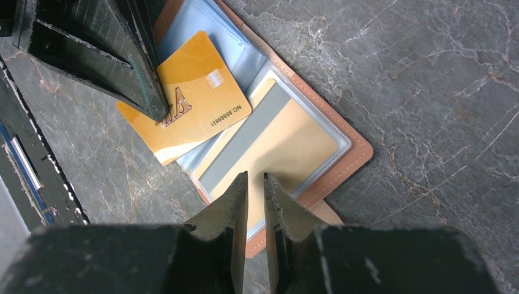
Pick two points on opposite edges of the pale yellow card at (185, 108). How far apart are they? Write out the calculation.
True span: about 5.3 cm
Endpoints: (159, 66), (204, 140)
Span in pixels = sqrt((204 - 159)^2 + (140 - 66)^2) = 87 px
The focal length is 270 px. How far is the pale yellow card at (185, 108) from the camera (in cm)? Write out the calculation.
Distance = focal length * true span / span in pixels = 270 * 5.3 / 87 = 16.4 cm
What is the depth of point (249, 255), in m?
0.17
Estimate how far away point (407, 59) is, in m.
0.12
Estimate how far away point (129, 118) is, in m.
0.18
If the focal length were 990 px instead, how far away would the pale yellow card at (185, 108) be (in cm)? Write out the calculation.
Distance = focal length * true span / span in pixels = 990 * 5.3 / 87 = 60.3 cm
